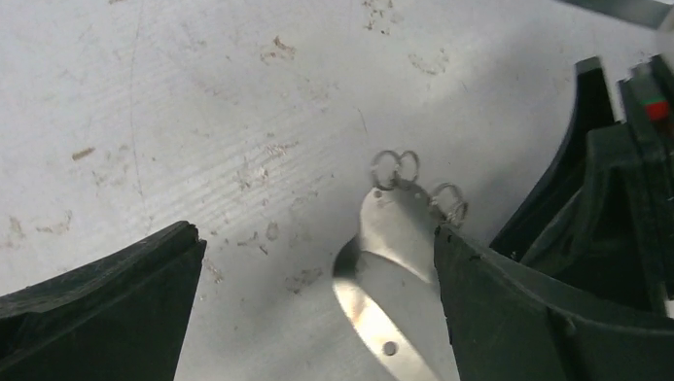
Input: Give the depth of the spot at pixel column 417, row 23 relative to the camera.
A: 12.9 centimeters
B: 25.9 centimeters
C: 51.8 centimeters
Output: B
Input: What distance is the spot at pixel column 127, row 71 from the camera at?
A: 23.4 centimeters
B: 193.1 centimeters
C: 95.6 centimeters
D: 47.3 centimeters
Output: A
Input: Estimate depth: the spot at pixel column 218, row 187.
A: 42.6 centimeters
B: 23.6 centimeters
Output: B
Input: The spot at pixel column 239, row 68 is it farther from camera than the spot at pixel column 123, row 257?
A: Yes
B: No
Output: A
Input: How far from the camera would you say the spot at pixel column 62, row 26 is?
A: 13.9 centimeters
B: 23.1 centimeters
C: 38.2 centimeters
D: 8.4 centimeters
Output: B
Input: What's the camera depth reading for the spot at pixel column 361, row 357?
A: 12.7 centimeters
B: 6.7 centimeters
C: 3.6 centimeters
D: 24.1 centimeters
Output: D
